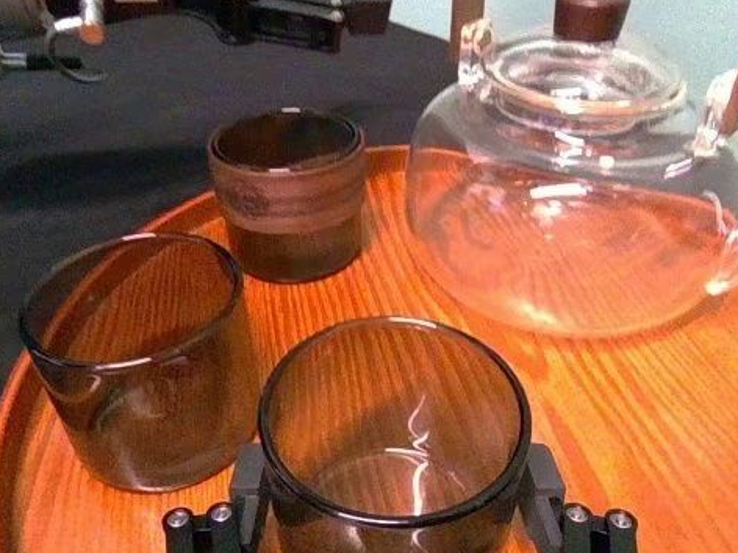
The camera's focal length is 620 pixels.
The estimated depth of the surface at (57, 527) from the camera is 18.9cm.
The estimated depth of the surface at (338, 303) from the camera is 27.5cm.
The estimated depth of the surface at (47, 19) from the camera is 26.9cm.
The estimated depth of the surface at (61, 19) from the camera is 27.2cm.
The estimated depth of the surface at (160, 292) from the camera is 23.0cm.
The estimated depth of the surface at (699, 61) from the camera is 41.4cm.
The real-world distance between the surface at (160, 292) and the surface at (338, 303) is approximately 7.9cm.
